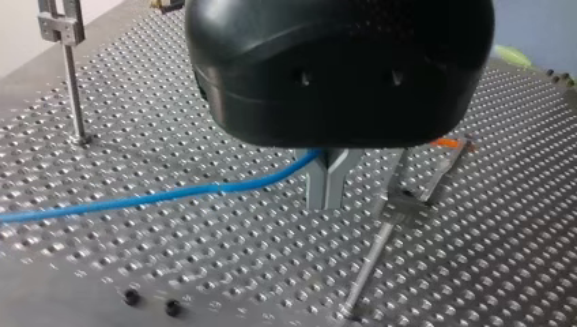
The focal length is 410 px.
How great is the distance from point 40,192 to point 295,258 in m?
0.22

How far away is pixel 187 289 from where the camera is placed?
307 mm

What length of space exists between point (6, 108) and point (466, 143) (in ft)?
1.46

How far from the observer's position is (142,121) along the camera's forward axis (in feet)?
1.49

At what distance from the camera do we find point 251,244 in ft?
1.15

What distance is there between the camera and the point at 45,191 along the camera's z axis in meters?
0.35

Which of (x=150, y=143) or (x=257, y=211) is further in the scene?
(x=150, y=143)

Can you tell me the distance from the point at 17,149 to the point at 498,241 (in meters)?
0.47

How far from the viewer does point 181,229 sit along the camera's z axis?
0.35 metres

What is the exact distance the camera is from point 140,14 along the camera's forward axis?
673mm

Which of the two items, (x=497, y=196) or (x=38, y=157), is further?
(x=497, y=196)

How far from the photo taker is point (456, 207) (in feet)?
1.44

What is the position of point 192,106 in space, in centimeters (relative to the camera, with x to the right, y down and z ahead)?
(-11.9, -7.8, 49.5)

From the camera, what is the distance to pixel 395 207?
239 mm

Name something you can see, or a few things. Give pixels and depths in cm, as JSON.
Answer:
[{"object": "table", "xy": [169, 271], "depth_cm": 31.6}, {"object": "post", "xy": [370, 262], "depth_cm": 28.3}]

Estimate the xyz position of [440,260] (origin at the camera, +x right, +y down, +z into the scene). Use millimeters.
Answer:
(134, 80, 376)

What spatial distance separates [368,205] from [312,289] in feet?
0.40

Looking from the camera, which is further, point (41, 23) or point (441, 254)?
point (441, 254)
